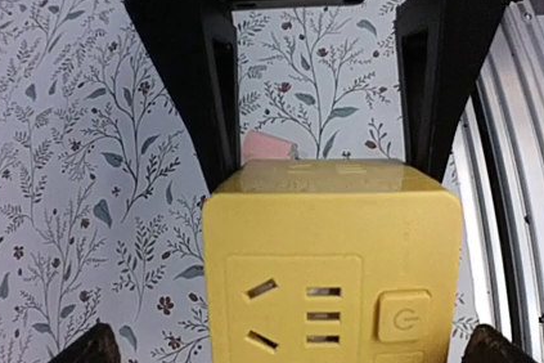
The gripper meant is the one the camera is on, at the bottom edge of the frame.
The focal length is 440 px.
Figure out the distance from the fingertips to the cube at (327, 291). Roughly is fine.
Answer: 2 centimetres
